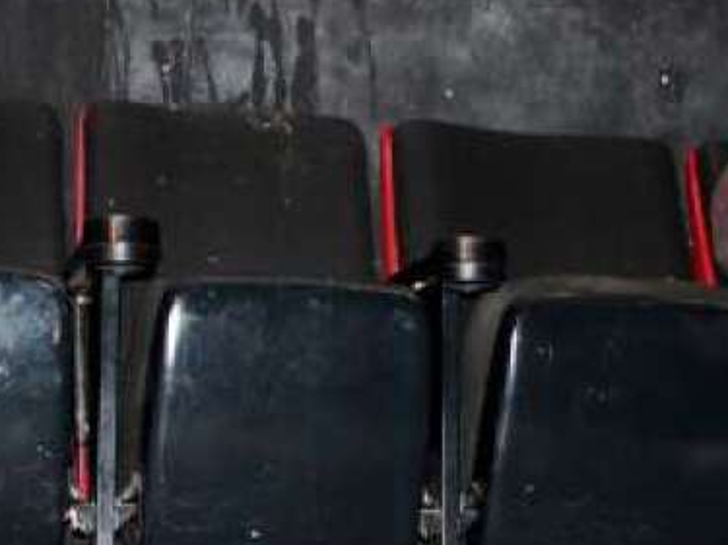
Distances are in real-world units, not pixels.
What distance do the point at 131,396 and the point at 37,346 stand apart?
159 millimetres

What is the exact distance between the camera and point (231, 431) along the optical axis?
196 cm

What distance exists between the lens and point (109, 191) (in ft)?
8.13

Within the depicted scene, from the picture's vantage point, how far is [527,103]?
114 inches

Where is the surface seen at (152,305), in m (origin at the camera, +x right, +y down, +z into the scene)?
(-0.24, 0.04, 2.05)

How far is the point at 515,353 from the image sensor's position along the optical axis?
203 centimetres

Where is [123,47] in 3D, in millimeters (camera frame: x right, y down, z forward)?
(-360, -337, 2759)

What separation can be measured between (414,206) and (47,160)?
51 centimetres

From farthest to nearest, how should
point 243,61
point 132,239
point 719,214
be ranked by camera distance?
point 243,61, point 719,214, point 132,239

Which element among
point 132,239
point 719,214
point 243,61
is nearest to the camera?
point 132,239

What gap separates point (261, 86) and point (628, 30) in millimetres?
612

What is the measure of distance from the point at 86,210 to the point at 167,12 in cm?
45

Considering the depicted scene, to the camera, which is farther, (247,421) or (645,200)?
(645,200)

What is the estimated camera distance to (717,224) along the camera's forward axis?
7.75 ft

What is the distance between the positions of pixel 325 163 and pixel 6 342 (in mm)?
764

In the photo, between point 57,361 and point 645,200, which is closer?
point 57,361

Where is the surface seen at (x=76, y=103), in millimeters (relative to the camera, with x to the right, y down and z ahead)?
(-425, -250, 2736)

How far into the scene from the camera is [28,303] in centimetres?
197

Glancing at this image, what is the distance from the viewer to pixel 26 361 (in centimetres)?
196

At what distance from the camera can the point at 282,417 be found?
1.98 metres

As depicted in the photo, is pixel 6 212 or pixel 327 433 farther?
pixel 6 212

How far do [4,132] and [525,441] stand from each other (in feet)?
2.98

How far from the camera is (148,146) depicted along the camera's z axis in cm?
253
